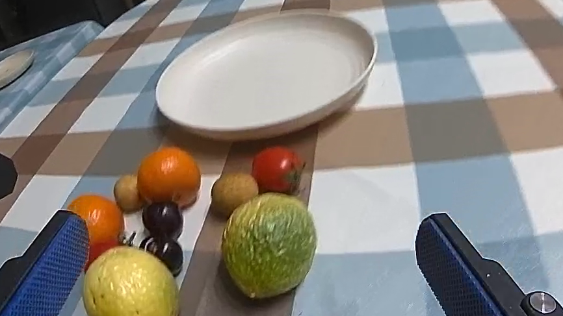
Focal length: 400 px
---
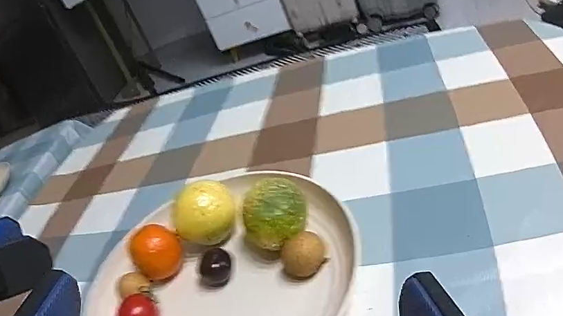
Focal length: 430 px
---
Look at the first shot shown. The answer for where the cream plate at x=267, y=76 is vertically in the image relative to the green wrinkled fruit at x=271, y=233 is up.
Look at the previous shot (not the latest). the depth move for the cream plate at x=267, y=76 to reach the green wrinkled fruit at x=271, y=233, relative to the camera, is closer
